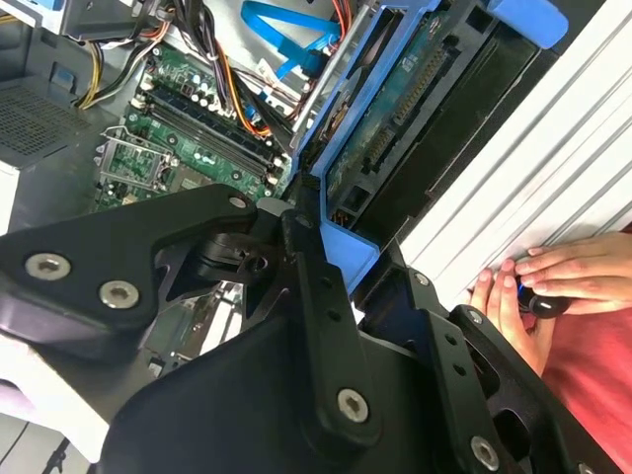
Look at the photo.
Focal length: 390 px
So how far is the disk at 395,129 from the point at 572,101? Give it in mm.
371
Which is closest to the camera between the disk at 395,129 and the point at 154,60?
disk at 395,129
Which is closer to where the photo was taken from, the point at 572,101 or the point at 533,440?
point at 533,440
depth of the point at 564,232
Give it in mm.
459
What's the camera's distance to the point at 435,334? Give it in mm.
95
What depth does the camera see the point at 46,318 at? Give it in mm.
61
Report the depth value at the point at 571,400. Give it in mm.
593
